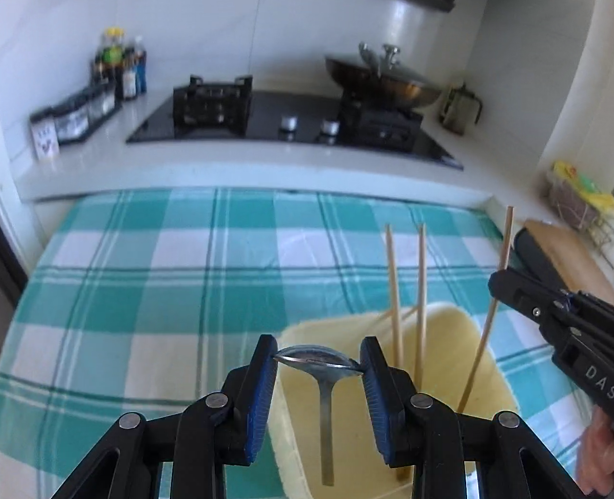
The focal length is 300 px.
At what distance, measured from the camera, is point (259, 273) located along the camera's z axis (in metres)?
0.377

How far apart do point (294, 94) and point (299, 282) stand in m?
0.713

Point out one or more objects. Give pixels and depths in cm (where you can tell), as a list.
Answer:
- metal spoon (327, 398)
- cream plastic bin (487, 374): 18.1 cm

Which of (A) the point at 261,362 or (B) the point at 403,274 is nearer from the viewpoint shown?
(A) the point at 261,362

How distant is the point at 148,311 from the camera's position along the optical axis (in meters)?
0.306

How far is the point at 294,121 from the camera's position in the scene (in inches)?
22.44

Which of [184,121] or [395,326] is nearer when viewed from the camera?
[395,326]

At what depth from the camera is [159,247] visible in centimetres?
38.2

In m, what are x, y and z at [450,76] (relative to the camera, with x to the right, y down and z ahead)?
(0.537, -0.675, 0.900)

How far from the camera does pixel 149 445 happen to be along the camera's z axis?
5.9 cm

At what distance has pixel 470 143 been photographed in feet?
2.848

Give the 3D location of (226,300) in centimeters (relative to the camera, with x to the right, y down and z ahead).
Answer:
(-9.6, 6.0, 33.8)

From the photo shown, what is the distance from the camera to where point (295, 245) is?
42.5 centimetres

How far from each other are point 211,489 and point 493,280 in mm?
177

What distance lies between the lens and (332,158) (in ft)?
1.750

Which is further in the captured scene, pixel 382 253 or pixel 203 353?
pixel 382 253

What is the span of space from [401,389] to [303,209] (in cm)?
41.9

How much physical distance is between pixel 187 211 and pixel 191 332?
21.6 cm
